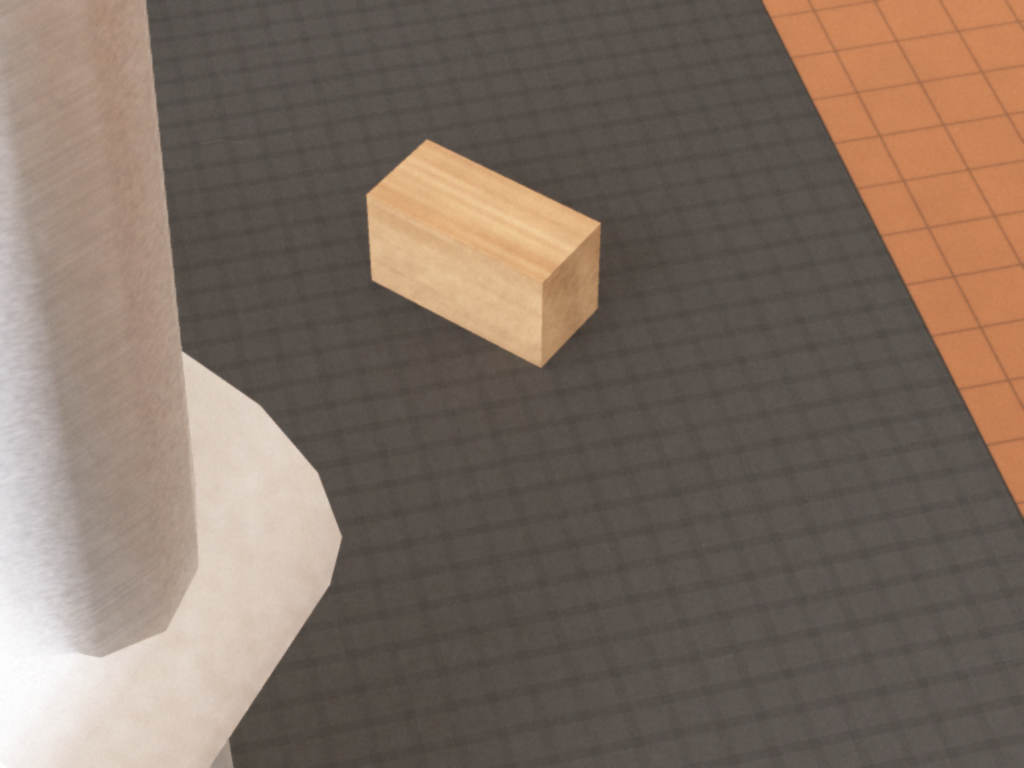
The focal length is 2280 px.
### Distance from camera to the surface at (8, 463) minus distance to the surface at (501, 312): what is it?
About -32 centimetres

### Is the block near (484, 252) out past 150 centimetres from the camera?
No

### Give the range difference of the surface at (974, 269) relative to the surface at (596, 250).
About 119 centimetres

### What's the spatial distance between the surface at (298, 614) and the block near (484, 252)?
About 24 centimetres

